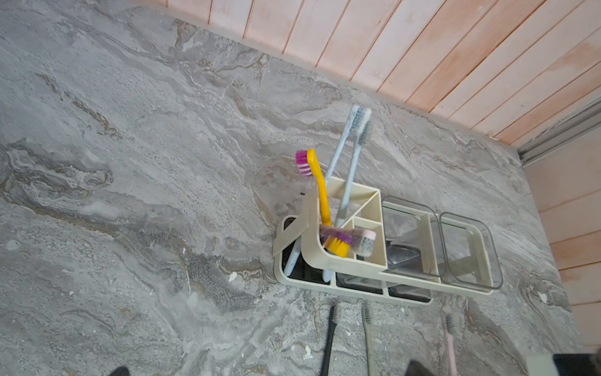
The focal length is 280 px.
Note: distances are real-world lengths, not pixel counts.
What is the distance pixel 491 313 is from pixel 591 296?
279 mm

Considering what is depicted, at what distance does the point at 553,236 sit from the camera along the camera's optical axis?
0.657 metres

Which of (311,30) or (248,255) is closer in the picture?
(248,255)

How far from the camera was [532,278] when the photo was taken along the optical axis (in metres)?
0.534

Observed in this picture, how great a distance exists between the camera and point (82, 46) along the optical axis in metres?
0.361

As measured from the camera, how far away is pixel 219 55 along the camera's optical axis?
1.489ft

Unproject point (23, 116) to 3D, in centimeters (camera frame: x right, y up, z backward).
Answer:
(-31.1, 7.5, -29.0)

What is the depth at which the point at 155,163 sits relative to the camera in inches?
13.06

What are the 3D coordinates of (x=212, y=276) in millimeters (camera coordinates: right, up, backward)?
(-100, -93, -302)

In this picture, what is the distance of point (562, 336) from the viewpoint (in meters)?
0.502

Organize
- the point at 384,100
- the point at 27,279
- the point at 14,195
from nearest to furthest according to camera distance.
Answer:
the point at 27,279 < the point at 14,195 < the point at 384,100

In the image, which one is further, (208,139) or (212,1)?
(212,1)

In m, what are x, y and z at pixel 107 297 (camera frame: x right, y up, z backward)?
(-0.190, -0.101, -0.250)

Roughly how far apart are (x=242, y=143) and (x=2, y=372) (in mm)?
329

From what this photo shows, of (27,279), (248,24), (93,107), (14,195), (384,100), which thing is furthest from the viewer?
(384,100)

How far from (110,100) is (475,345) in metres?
0.585

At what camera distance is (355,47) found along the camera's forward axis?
1.776 ft

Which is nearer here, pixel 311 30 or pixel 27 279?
pixel 27 279

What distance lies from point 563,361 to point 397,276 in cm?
12.6

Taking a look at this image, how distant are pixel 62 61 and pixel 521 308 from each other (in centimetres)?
75.2

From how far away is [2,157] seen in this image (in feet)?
0.865

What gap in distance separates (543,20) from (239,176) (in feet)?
1.740

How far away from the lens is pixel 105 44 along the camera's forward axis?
377 mm
